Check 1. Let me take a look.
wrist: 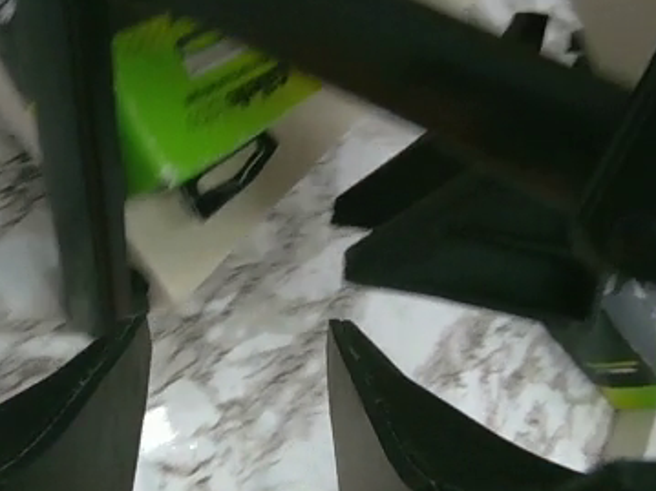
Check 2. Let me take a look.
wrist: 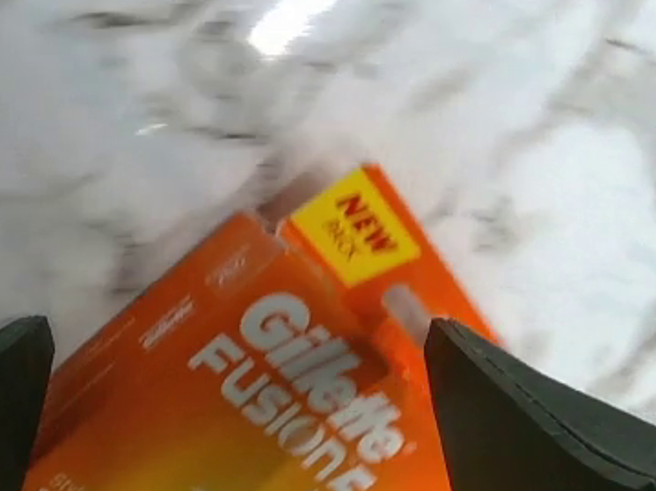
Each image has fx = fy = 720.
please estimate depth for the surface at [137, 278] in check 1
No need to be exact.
It's about 27 centimeters away.
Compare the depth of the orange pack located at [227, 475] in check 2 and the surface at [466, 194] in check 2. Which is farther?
Looks like the surface at [466, 194] in check 2.
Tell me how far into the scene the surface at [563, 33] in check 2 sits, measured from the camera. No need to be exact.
17 centimeters.
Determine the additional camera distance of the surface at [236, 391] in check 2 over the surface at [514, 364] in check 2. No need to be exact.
3 centimeters farther.
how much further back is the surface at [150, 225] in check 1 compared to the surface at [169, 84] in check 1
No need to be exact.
4 centimeters more distance.
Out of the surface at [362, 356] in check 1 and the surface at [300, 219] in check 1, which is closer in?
I'd say the surface at [362, 356] in check 1.
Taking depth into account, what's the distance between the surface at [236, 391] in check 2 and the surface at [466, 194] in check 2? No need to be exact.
About 8 centimeters.
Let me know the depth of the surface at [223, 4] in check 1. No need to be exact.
Somewhere near 15 centimeters.
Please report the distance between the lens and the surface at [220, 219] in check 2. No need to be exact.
It's about 16 centimeters away.
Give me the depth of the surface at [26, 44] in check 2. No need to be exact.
Somewhere near 13 centimeters.
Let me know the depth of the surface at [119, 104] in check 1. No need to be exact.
That's 21 centimeters.
